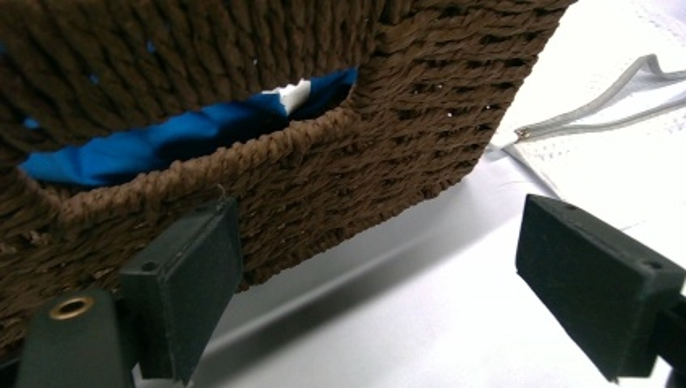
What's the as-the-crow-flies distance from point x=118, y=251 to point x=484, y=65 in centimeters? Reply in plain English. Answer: My estimate is 12.9 centimeters.
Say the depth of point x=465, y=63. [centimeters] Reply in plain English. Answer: Somewhere near 11.9 centimeters.
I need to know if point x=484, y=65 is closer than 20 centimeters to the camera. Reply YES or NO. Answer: YES
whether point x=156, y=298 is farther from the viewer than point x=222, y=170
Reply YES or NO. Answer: NO
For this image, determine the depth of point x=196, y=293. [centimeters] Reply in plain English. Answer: About 7.2 centimeters.
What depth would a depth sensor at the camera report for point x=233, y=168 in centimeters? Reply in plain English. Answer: 9.0 centimeters or so.
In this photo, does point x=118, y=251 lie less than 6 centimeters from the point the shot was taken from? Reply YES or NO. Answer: NO
